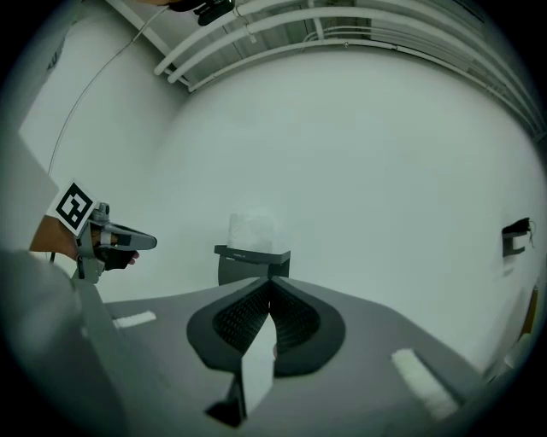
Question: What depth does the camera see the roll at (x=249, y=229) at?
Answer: about 367 mm

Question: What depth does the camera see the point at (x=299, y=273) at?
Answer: about 360 mm

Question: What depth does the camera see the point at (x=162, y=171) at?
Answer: about 759 mm

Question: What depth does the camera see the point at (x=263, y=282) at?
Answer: about 95 mm

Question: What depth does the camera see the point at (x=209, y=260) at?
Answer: about 467 mm

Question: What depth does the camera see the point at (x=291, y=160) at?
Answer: about 437 mm

